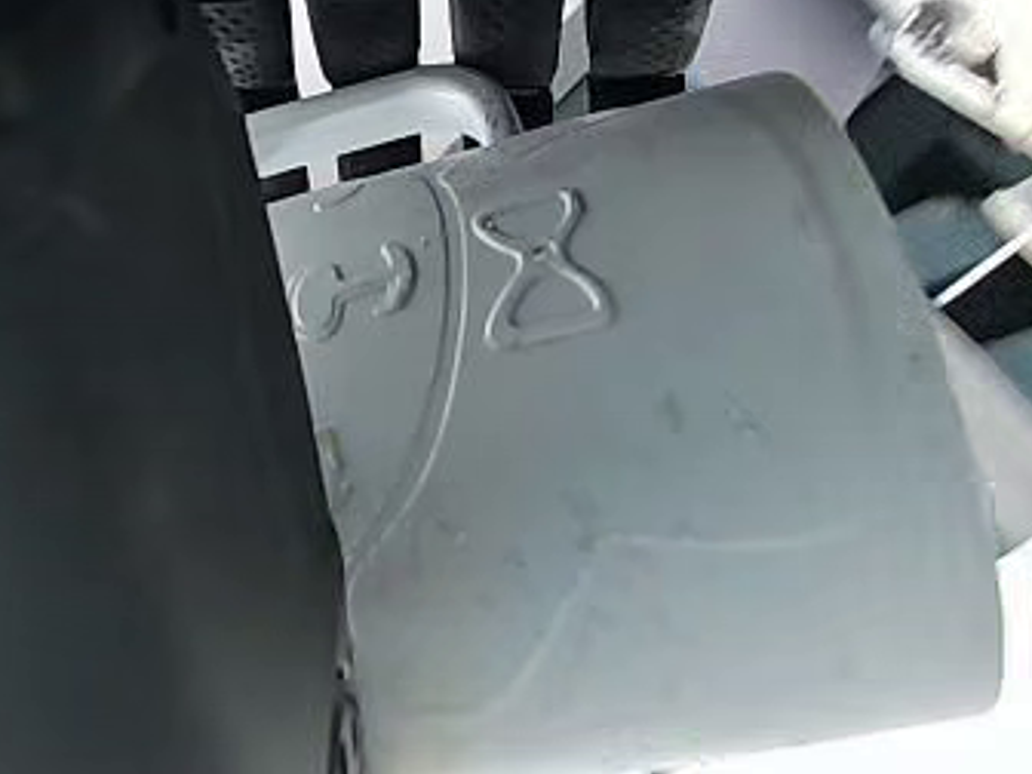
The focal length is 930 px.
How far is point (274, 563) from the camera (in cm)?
6.4
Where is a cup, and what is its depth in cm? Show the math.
Pixel: (655, 391)
Endpoints: (586, 120), (703, 758)
Size in the image = √((703 − 586)² + (758 − 120)²) = 649 px
Actual size ≈ 6.2 cm
Depth = focal length × actual size ÷ size in the image = 930 × 6.2 ÷ 649 = 8.9 cm
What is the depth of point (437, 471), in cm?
8.3
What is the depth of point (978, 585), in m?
0.078
